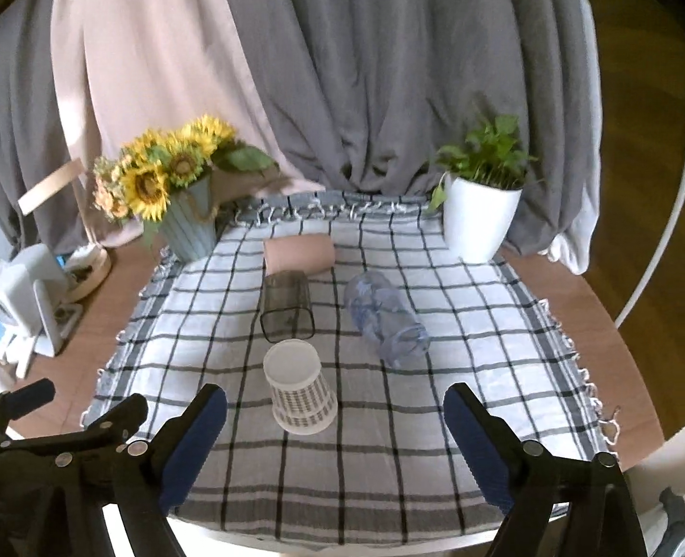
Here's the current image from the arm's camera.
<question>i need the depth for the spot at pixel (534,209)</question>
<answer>48.9 cm</answer>
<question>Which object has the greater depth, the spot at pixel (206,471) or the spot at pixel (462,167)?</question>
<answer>the spot at pixel (462,167)</answer>
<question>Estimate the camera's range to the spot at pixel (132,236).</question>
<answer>65.3 cm</answer>
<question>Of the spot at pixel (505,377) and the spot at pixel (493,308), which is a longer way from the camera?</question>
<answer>the spot at pixel (493,308)</answer>
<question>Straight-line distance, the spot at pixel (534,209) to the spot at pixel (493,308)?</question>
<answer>24.6 cm</answer>
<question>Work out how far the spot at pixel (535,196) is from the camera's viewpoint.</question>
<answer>47.2 cm</answer>
